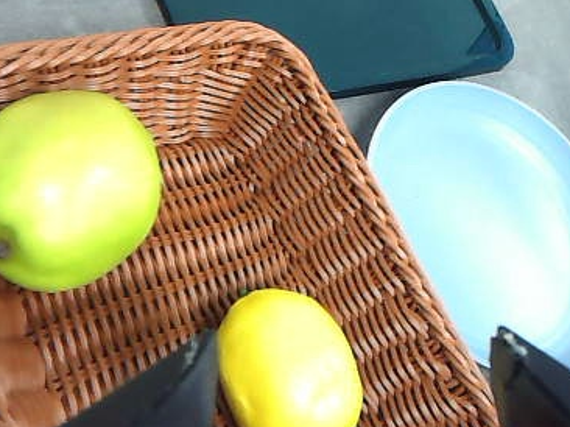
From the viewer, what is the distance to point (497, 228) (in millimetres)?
455

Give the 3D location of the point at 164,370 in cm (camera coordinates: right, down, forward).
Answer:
(-1.9, 2.5, 11.4)

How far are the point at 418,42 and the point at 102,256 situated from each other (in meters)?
0.304

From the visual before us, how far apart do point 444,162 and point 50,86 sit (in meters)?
0.251

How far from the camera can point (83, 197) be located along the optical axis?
26.9 centimetres

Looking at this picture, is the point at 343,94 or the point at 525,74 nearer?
the point at 343,94

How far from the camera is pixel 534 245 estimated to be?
0.462 meters

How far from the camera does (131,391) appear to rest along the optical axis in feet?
0.351

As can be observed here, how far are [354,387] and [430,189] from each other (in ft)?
0.602

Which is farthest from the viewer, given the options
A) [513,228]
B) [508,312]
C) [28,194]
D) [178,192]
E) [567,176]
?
[567,176]

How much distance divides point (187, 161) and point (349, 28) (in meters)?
0.167

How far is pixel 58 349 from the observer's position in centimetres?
30.6

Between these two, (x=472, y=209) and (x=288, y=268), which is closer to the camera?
(x=288, y=268)

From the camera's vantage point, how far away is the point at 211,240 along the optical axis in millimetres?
356

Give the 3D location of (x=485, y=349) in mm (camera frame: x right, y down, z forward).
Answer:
(118, 81, 409)

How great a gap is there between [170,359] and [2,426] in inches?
5.74

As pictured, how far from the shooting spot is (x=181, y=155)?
1.223 ft

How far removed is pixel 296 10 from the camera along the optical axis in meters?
0.461

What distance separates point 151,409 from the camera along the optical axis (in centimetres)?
10.1

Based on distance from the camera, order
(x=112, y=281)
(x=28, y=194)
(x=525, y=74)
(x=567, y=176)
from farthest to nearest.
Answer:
(x=525, y=74), (x=567, y=176), (x=112, y=281), (x=28, y=194)

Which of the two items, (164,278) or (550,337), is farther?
(550,337)

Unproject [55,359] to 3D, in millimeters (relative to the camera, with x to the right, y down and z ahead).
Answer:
(-94, 60, 305)

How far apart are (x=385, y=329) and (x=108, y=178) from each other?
15.0 centimetres
